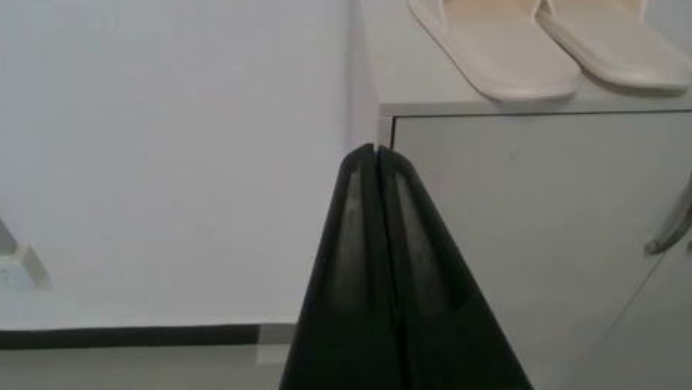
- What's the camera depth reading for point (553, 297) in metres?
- 0.472 m
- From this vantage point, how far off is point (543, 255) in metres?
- 0.426 m
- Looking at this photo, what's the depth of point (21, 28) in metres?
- 0.555 m
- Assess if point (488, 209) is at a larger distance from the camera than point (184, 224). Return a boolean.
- False
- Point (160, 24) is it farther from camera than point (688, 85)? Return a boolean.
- True
